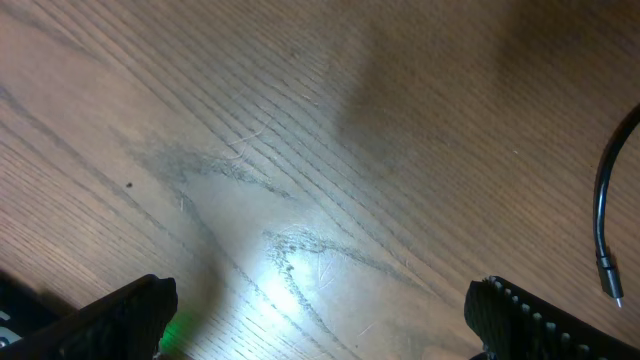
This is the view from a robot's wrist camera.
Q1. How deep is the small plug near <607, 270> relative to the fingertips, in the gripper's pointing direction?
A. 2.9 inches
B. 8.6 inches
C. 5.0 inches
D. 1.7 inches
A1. A. 2.9 inches

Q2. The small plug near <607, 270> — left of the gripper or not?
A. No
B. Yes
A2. A. No

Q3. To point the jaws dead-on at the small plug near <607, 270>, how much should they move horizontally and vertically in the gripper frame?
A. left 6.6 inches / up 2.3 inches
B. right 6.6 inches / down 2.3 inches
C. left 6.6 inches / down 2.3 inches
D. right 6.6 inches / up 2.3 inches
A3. B. right 6.6 inches / down 2.3 inches

